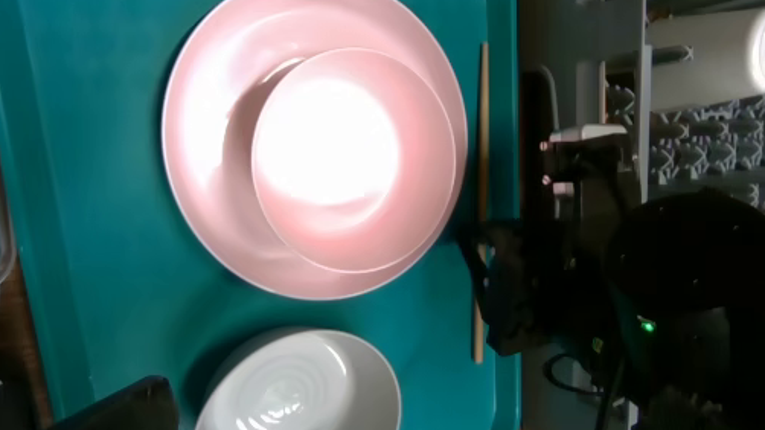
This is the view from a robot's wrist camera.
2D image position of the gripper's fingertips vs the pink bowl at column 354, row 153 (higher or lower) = lower
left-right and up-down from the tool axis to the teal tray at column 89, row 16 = left: 15.7 cm, up: 6.0 cm
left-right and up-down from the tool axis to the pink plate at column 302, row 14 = left: 6.4 cm, up: 5.8 cm
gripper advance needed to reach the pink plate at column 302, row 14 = 23.5 cm
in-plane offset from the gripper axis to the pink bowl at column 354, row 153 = left: 3.8 cm, down: 2.2 cm
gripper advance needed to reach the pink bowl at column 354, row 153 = 22.8 cm
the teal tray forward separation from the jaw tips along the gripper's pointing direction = 18.7 cm
